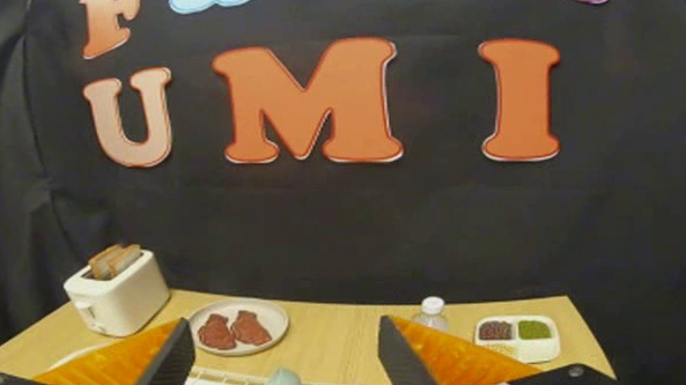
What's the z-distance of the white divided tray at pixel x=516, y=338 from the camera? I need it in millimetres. 592 mm
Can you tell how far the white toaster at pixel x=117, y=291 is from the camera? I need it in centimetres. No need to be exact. 57 cm
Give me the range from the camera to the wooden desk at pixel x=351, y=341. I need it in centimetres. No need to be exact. 63 cm
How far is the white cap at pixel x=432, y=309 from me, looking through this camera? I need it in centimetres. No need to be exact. 48 cm
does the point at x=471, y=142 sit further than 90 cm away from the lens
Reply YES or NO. NO
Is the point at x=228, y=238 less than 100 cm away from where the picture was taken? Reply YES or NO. YES
